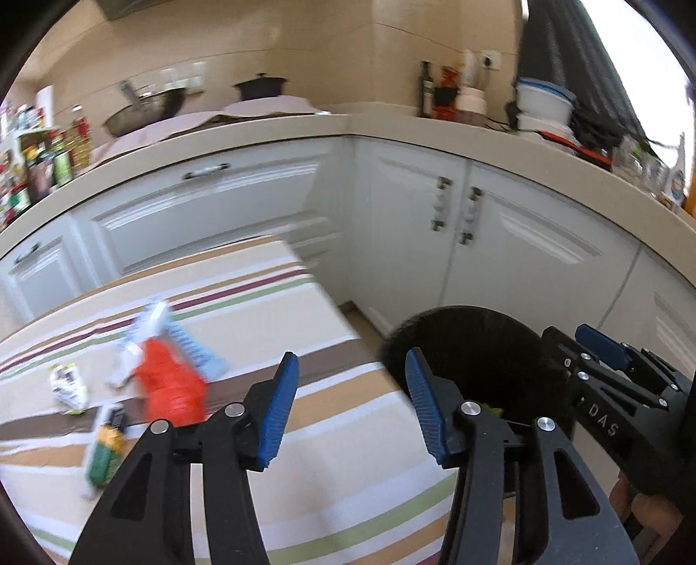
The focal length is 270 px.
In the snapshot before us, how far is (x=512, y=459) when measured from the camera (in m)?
0.061

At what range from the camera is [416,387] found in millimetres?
101

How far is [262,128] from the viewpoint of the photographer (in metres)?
0.534

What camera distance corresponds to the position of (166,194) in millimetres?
500

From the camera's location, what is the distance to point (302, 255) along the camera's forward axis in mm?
835

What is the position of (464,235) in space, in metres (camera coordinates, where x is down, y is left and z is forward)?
(-0.108, -0.219, 0.476)

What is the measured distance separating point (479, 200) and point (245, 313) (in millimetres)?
435

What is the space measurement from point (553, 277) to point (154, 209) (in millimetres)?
852

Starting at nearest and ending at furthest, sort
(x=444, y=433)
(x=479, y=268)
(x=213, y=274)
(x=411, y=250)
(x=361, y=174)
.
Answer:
1. (x=444, y=433)
2. (x=213, y=274)
3. (x=479, y=268)
4. (x=411, y=250)
5. (x=361, y=174)

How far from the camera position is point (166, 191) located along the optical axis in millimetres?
496

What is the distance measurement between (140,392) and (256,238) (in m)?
0.284

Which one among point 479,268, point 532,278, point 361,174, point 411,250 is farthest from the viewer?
point 361,174

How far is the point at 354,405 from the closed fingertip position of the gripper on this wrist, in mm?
65

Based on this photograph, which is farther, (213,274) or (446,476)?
(213,274)

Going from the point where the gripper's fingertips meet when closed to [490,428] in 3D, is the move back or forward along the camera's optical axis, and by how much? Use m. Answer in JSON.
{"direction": "back", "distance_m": 0.066}

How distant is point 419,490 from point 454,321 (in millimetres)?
273

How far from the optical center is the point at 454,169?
455mm

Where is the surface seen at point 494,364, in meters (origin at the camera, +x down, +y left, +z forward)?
(0.116, -0.226, 0.368)

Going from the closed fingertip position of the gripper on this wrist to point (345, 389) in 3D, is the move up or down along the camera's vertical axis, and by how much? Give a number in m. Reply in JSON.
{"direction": "down", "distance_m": 0.038}

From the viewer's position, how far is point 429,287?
642mm

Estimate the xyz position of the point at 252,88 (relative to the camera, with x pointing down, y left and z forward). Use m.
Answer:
(-0.679, 0.329, 0.651)

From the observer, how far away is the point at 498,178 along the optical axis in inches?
15.07

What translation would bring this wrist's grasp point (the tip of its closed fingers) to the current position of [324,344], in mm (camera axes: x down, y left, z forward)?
(10, 23, 92)

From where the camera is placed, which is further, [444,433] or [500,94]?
[500,94]

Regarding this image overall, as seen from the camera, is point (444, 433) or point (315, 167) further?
point (315, 167)

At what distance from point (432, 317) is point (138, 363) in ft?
1.155

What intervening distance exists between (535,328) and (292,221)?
0.676 metres
